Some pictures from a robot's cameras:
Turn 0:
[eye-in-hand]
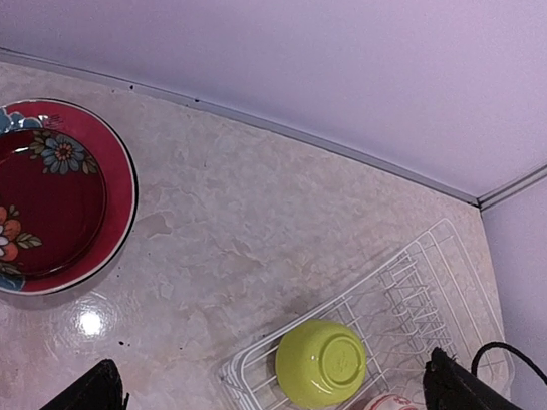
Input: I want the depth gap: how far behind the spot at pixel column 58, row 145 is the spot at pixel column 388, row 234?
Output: It's 270 millimetres deeper.
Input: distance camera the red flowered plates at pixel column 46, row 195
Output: The depth is 300 millimetres.
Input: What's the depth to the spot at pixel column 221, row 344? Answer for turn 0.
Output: It's about 378 millimetres away.
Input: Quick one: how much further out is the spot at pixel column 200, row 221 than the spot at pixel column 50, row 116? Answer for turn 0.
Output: 98 millimetres more distance.
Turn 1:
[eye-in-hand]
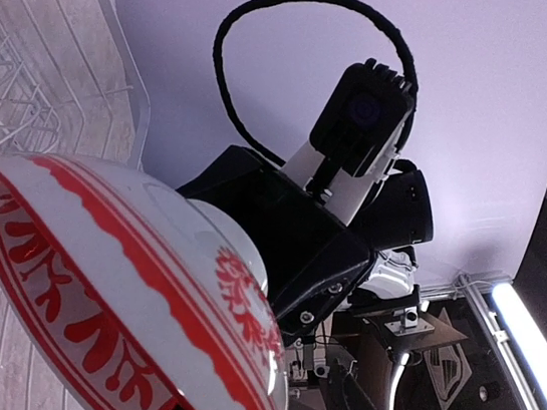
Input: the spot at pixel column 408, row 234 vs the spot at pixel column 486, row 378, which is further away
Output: The spot at pixel column 486, row 378 is further.
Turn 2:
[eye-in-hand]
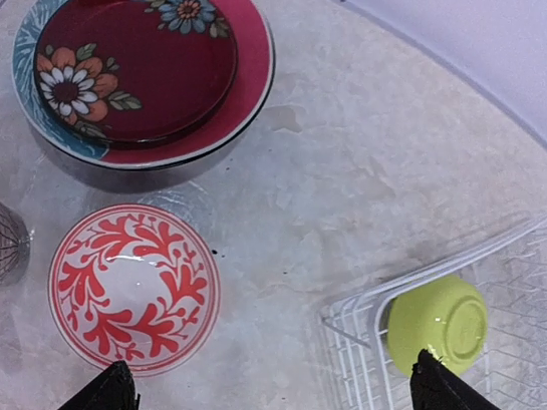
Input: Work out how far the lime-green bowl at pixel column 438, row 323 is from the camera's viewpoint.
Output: The camera is 268 millimetres from the lime-green bowl at pixel column 438, row 323.
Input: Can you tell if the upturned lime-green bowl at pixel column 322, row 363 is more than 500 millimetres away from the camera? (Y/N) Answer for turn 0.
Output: N.
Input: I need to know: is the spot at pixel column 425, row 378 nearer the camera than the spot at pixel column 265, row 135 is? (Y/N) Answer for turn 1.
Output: N.
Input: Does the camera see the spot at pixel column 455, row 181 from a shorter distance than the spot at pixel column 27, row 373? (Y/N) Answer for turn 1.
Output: N.
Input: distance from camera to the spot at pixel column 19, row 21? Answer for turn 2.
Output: Maybe 260 millimetres.
